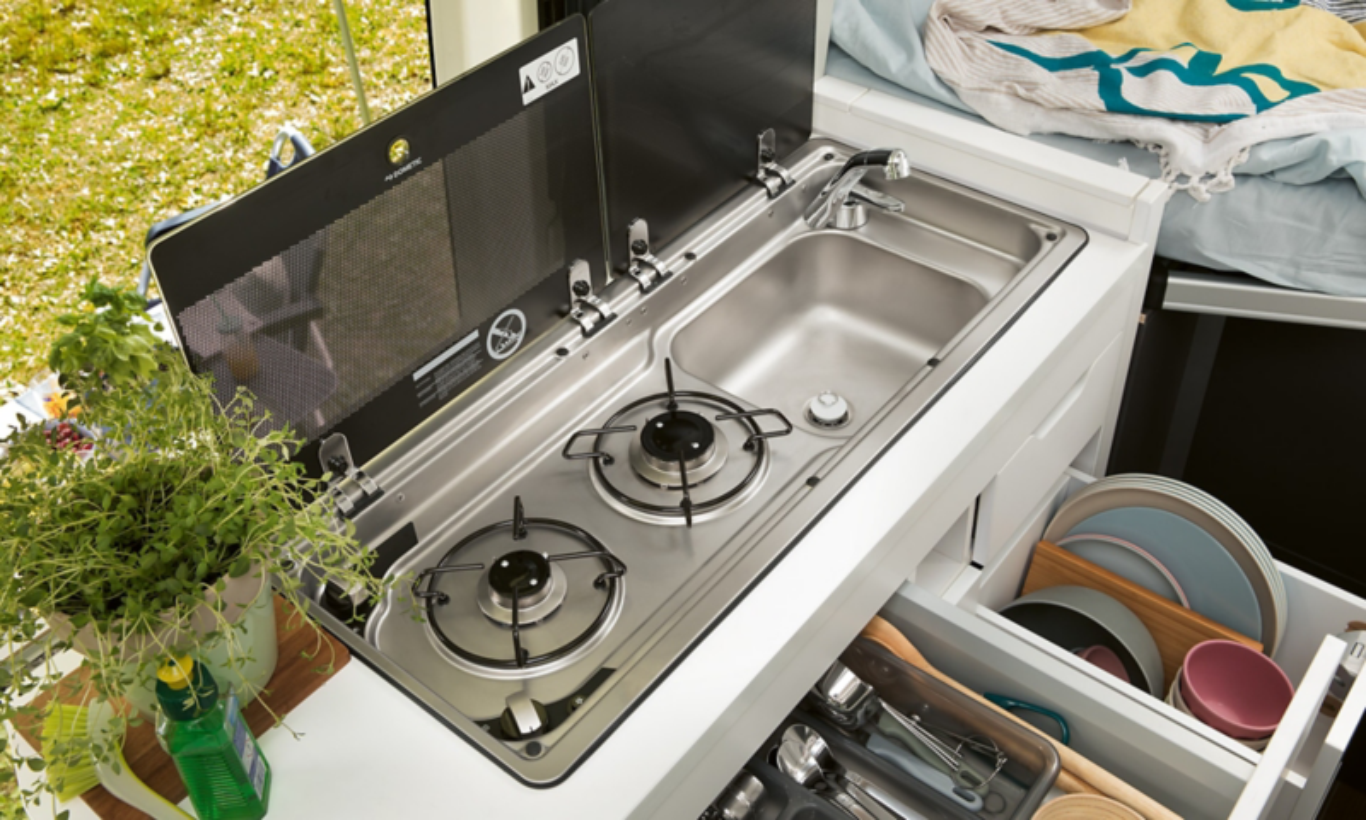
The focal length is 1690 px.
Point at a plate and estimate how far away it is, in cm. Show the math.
Pixel: (1197, 516)
Edge pixels: (1091, 484), (1284, 595)
Apparent size = sqrt((1284 - 1091)**2 + (595 - 484)**2) = 223 px
Actual size ~ 23.3 cm
Depth = focal length * actual size / apparent size = 1690 * 23.3 / 223 = 176.6 cm
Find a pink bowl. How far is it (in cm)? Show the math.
Pixel: (1235, 689)
Edge pixels: (1185, 660), (1283, 714)
Apparent size = sqrt((1283 - 1185)**2 + (714 - 660)**2) = 112 px
Actual size ~ 11.2 cm
Depth = focal length * actual size / apparent size = 1690 * 11.2 / 112 = 169.0 cm
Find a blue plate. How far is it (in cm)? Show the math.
Pixel: (1187, 562)
Edge pixels: (1107, 509), (1260, 617)
Apparent size = sqrt((1260 - 1107)**2 + (617 - 509)**2) = 187 px
Actual size ~ 19.8 cm
Depth = focal length * actual size / apparent size = 1690 * 19.8 / 187 = 178.9 cm
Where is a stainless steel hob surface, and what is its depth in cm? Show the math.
Pixel: (697, 393)
Edge pixels: (396, 680), (984, 195)
Apparent size = sqrt((984 - 396)**2 + (680 - 195)**2) = 762 px
Actual size ~ 74.5 cm
Depth = focal length * actual size / apparent size = 1690 * 74.5 / 762 = 165.2 cm
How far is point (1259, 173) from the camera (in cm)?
188.1
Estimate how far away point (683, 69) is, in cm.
169.4
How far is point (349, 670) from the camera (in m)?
1.408
